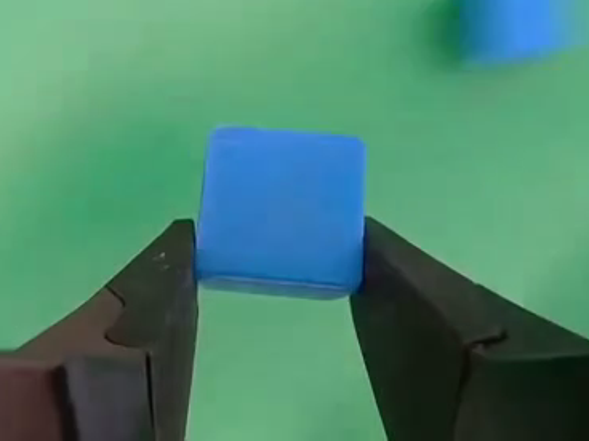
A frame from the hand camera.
Find the distance between the small blue cube at (516, 10) and the camera. Answer in centimetres.
Answer: 19 centimeters
The blue block at (282, 218) — how wide is it in reality (centimetres)?
Answer: 3 centimeters
What's the z-distance of the blue block at (282, 218) from the camera (centimetres)?
Answer: 9 centimeters
